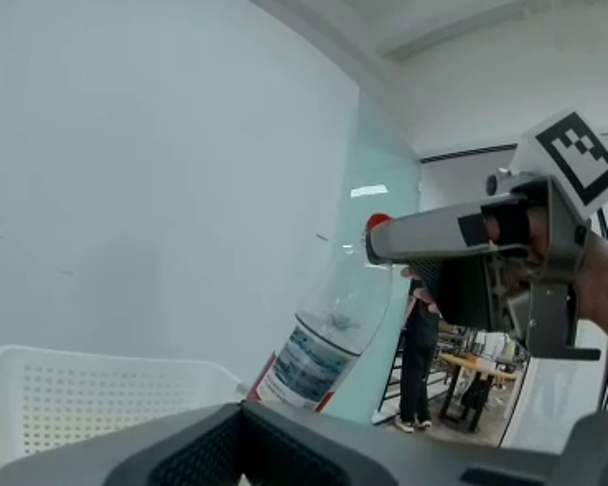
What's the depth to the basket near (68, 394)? around 20.3 centimeters
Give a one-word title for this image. Grasping
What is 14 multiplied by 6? 14 multiplied by 6 is 84.
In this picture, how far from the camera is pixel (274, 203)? around 108.6 centimeters
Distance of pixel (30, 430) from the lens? around 14.7 centimeters
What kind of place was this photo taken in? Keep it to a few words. Indoors, a workshop-like room
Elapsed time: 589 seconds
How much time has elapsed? The elapsed time is 589 seconds.
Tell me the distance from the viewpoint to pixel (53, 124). around 49.5 centimeters
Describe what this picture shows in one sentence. A clear plastic bottle with a red cap is tilted beside a white perforated basket, with a gripper device at its cap and a person standing in the background.
